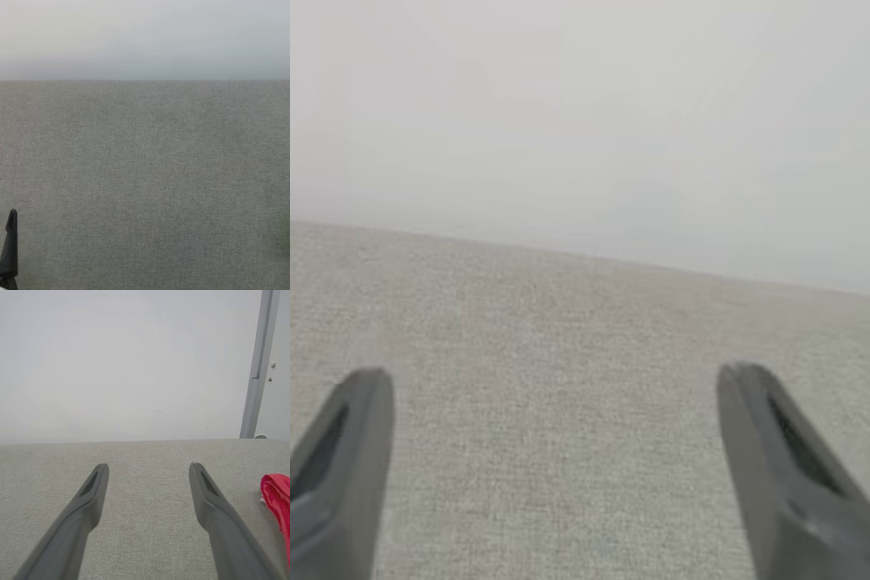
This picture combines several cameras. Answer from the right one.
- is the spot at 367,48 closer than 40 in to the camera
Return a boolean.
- True
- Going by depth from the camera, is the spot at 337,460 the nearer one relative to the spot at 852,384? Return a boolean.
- True
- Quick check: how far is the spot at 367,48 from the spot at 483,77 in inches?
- 3.5 in.
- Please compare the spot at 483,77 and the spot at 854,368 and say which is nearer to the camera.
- The spot at 854,368.
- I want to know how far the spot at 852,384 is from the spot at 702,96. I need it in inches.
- 12.1 in.
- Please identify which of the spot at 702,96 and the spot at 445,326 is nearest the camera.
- The spot at 445,326.
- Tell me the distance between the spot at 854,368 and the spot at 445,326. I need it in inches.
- 8.3 in.
